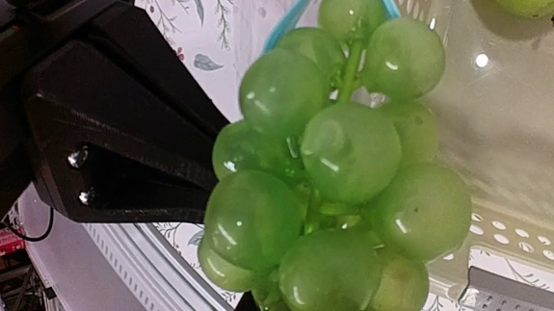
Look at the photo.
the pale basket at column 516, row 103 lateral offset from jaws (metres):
right by 0.120
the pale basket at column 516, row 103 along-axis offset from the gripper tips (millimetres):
82
